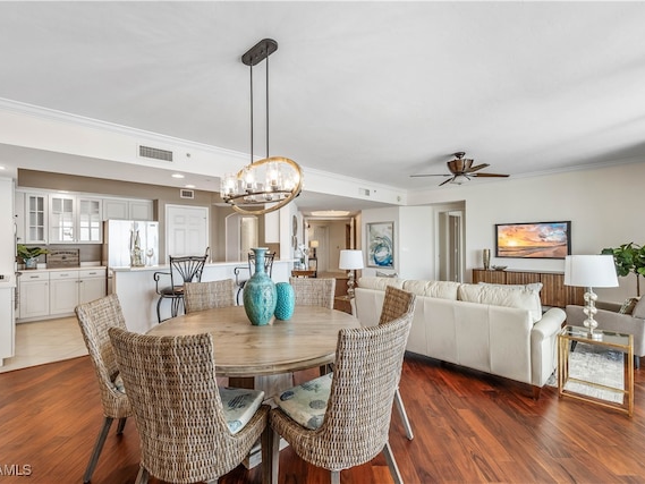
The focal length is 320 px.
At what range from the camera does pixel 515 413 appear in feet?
7.87

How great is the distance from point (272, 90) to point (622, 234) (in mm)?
5824

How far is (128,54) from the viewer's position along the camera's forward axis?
2.05m

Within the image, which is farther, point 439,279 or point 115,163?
point 439,279

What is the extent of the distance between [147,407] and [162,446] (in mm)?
169

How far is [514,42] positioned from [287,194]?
5.85ft

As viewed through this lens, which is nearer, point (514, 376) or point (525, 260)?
point (514, 376)

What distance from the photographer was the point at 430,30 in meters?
1.88

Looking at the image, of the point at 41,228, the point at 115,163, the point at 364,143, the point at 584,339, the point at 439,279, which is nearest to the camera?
the point at 584,339

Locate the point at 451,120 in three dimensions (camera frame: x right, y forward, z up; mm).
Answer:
(1324, 3300, 1246)

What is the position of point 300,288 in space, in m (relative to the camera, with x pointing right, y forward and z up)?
(-0.21, 3.09, -0.45)

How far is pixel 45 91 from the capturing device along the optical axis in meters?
2.48

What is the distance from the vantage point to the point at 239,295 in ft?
15.8

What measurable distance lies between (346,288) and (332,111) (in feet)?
20.4

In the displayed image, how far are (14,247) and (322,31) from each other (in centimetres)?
476

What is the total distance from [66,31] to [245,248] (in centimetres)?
659

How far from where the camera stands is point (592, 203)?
5.38 m

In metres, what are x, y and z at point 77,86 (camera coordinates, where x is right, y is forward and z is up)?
(-1.90, 2.43, 1.21)

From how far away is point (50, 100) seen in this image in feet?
8.62

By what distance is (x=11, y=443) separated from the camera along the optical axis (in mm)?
1992

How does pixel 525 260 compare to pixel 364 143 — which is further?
pixel 525 260

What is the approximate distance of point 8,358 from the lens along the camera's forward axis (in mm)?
3336

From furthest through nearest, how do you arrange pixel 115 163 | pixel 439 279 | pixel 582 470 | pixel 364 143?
1. pixel 439 279
2. pixel 364 143
3. pixel 115 163
4. pixel 582 470
